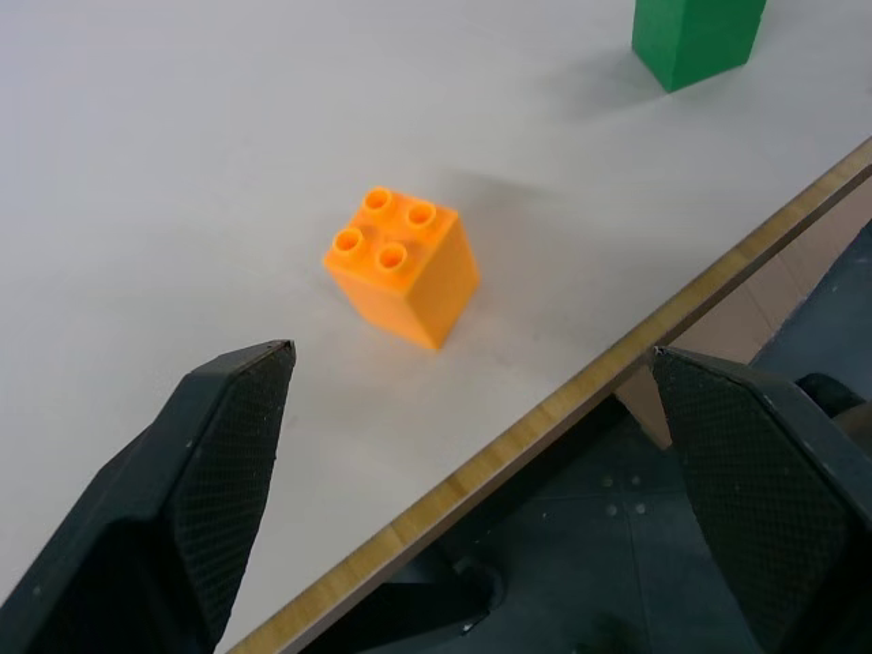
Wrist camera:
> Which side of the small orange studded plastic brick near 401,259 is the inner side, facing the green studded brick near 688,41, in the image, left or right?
Right.
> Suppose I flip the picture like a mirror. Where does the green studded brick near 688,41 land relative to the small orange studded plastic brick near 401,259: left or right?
Left.
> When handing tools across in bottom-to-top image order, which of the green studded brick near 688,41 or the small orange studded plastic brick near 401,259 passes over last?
The green studded brick.
